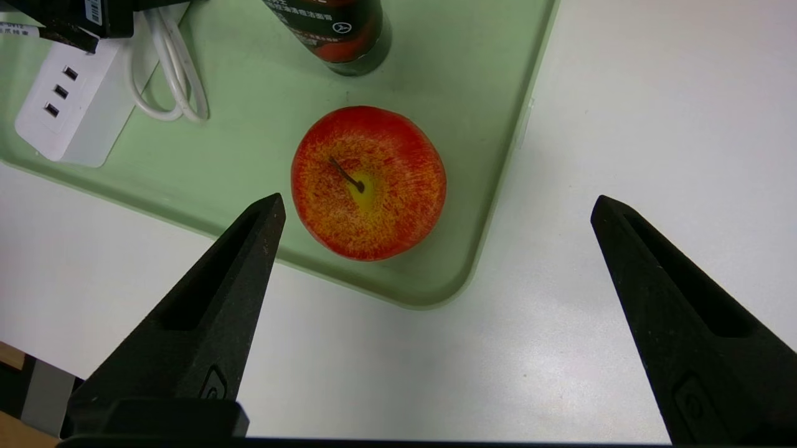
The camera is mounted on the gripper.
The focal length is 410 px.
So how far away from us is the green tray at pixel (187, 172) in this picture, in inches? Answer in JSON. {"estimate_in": 11.1}
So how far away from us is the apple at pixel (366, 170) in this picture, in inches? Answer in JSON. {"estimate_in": 7.4}
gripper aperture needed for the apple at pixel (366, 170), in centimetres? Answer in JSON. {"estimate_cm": 7.4}
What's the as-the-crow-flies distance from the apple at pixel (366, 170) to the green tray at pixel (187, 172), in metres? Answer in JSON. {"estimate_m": 0.164}
